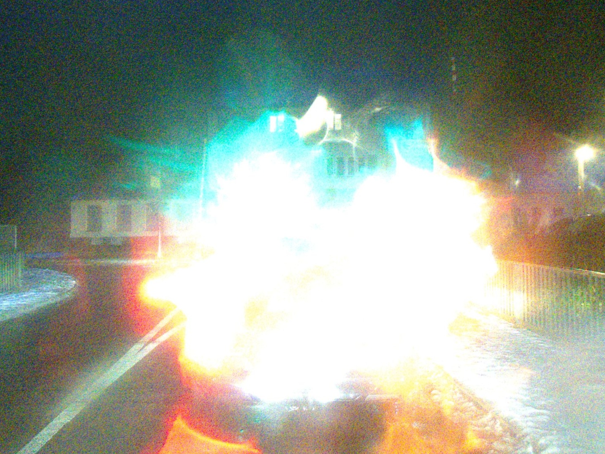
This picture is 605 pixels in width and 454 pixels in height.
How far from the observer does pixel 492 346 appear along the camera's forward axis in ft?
27.9

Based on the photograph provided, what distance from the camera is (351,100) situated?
48.9m

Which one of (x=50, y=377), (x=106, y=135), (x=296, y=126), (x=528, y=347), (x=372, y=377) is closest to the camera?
(x=372, y=377)

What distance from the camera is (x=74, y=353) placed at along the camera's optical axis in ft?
28.5

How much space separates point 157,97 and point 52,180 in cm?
1594

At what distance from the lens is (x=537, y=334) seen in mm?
9288

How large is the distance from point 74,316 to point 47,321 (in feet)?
2.61

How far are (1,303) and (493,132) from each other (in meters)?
10.1

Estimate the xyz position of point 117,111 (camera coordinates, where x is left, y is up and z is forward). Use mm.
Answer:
(18138, 10800, 66420)

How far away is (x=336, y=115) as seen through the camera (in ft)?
162

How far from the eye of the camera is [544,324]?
9401 mm

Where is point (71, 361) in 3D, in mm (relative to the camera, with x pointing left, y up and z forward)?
(2800, -1547, 8196)

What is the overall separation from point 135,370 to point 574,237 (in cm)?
1051

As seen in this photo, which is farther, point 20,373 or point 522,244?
point 522,244

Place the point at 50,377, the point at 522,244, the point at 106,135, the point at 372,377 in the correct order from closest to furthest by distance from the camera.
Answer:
the point at 372,377 < the point at 50,377 < the point at 522,244 < the point at 106,135

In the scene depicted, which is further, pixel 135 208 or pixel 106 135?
pixel 106 135

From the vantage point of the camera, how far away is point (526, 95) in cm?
1422

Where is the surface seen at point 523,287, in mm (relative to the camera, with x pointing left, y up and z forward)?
(-3313, -860, 10273)

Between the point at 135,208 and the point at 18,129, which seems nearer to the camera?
the point at 135,208

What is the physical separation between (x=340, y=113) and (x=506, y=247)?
3472cm

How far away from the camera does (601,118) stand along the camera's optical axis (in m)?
17.8

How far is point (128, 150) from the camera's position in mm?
70106

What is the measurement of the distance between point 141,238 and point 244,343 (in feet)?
149
